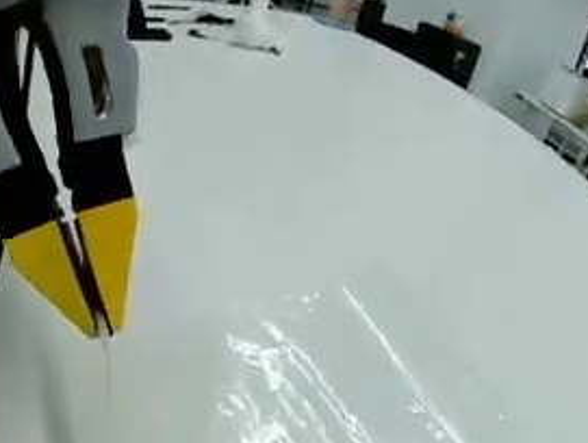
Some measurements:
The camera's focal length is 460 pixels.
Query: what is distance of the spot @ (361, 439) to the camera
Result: 20.9 centimetres
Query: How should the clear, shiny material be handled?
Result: Pinch it gently by an edge and lift slowly, as it looks thin and hard to see.
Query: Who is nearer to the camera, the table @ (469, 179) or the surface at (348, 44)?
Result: the table @ (469, 179)
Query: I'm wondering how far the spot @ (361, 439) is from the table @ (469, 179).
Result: 47.3 centimetres
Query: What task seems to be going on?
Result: A gripper seems to be handling something thin, clear and shiny, though the exact task isn't clear.
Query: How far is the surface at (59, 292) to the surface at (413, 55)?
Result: 273.3 centimetres
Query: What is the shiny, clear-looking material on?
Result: It appears to be lying on the white tabletop.
